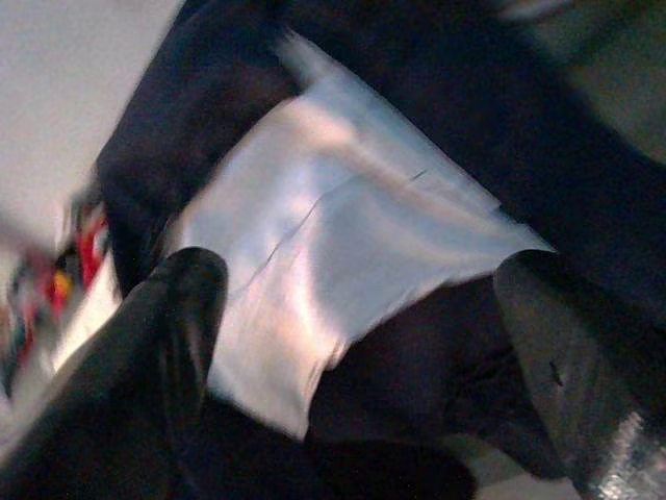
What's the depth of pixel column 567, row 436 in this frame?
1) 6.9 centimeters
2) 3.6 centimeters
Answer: 1
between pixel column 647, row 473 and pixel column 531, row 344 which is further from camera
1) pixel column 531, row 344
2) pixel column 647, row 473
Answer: 1
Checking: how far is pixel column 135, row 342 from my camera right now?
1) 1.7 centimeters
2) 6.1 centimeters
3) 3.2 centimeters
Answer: 2
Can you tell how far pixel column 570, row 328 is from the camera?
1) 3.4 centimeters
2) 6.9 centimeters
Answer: 2
